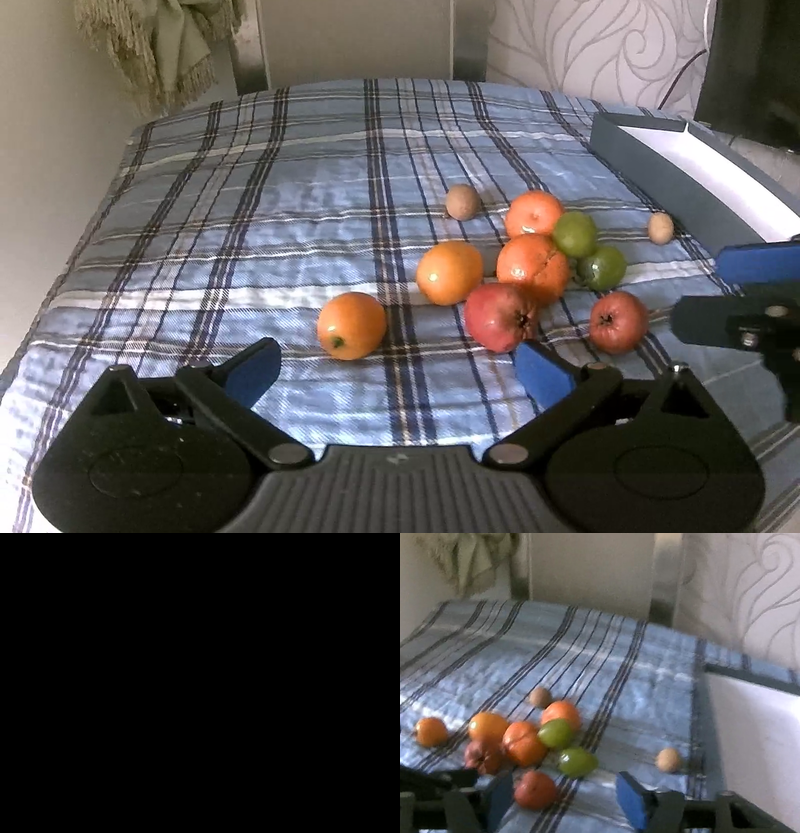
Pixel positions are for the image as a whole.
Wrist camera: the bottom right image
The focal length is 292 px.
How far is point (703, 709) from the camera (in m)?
0.298
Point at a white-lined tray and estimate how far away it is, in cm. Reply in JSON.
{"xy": [794, 763], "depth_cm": 24.2}
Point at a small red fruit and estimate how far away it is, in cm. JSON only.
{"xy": [535, 789], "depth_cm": 20.6}
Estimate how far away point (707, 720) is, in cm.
26.7
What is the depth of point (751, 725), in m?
0.295
